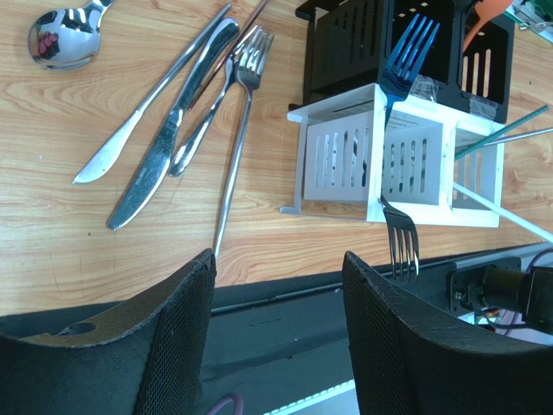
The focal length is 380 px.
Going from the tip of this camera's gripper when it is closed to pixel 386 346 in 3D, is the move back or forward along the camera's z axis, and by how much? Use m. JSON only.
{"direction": "back", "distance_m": 0.064}

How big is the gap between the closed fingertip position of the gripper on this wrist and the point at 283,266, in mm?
263

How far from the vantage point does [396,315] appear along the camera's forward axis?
0.274ft

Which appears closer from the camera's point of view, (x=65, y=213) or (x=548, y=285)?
(x=65, y=213)

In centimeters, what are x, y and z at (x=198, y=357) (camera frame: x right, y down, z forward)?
(-2.5, 4.7, 11.8)

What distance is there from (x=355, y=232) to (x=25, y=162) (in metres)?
0.343

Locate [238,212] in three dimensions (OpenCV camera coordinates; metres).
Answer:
(-0.038, 0.005, 0.378)

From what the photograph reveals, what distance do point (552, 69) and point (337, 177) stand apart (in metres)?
0.623

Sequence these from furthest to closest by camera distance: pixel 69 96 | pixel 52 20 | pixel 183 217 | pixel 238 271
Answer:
pixel 238 271
pixel 183 217
pixel 69 96
pixel 52 20

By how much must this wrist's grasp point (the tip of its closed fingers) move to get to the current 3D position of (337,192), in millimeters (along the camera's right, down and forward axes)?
(56, -34, 194)

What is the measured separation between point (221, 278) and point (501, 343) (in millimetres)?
327

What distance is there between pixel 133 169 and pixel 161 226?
0.056 meters

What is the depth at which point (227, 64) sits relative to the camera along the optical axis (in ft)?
1.184

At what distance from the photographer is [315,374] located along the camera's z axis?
1.417 feet

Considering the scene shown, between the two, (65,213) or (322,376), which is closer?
(65,213)

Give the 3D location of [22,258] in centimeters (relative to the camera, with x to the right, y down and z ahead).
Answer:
(-19.5, 3.9, 28.6)

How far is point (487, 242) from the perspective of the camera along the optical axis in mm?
610

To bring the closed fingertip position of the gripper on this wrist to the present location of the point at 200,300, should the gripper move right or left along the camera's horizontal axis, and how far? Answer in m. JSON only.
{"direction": "left", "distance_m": 0.025}

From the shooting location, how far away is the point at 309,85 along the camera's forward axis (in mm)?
395

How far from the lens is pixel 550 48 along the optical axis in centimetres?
68.5

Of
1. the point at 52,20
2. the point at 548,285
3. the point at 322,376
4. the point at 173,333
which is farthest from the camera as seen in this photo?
the point at 548,285

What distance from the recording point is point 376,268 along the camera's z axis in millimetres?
483

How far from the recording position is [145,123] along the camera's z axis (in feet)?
1.074

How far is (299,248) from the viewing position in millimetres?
418

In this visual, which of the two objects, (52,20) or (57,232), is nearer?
(52,20)

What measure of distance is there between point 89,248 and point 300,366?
0.259 m

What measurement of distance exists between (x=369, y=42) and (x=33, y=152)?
0.282 meters
